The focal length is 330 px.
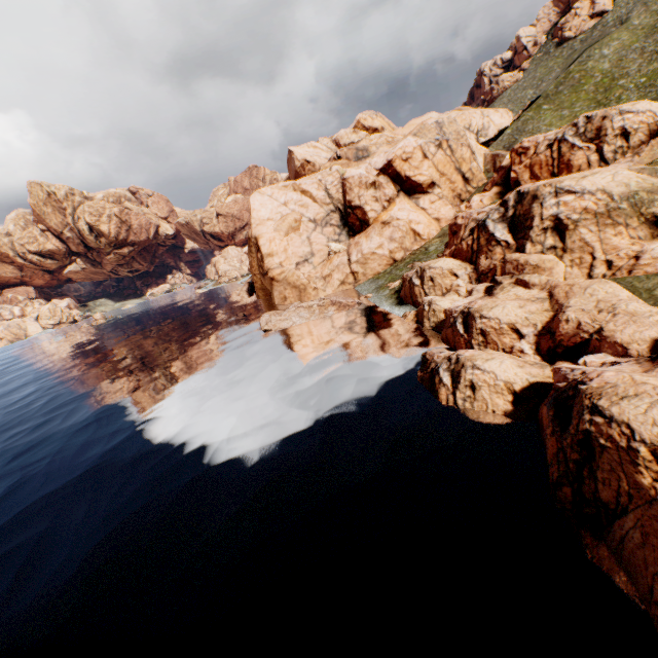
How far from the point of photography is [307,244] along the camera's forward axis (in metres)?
60.3

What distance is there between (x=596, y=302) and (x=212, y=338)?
41.1 m

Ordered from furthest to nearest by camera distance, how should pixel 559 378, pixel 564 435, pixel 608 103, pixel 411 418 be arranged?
pixel 608 103
pixel 411 418
pixel 559 378
pixel 564 435

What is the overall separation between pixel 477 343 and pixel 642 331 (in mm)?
8050

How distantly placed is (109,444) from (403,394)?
21.1 m

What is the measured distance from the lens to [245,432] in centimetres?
2070

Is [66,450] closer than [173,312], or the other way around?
[66,450]

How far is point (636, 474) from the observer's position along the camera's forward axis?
909 cm

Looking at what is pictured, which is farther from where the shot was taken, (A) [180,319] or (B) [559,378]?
(A) [180,319]

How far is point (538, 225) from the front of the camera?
24.6 metres

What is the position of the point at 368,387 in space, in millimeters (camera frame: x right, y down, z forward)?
(2656, 3898, 22078)

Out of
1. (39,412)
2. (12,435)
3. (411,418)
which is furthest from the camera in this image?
(39,412)

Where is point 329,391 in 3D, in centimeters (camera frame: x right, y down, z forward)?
(4, 433, 2291)

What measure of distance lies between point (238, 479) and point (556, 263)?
25279 millimetres

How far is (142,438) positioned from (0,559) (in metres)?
8.66

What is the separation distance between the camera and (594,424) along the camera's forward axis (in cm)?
1015

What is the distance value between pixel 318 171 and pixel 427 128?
22025mm

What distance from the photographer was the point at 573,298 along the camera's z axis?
18.5 meters

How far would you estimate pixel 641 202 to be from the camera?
2156 centimetres

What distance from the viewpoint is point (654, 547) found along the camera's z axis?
833 cm

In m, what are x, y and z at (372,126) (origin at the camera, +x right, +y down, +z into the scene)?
(10.44, -48.28, 78.62)

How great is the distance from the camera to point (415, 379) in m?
21.4
